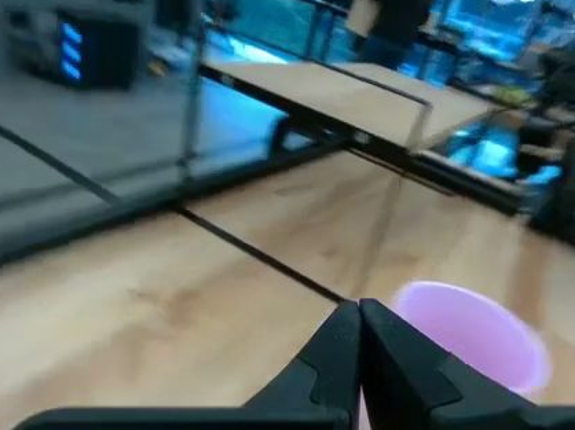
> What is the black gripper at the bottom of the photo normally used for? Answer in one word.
Grasping
> Say whether the arm needs to shift left or right to align with the spot at (475,340).
right
> How far should I advance the hand so its fingertips are level with the spot at (475,340)?
~152 mm
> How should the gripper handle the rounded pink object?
Line the fingers up with its edge and close them gently so it isn't squashed or knocked away.
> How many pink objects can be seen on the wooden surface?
Just one
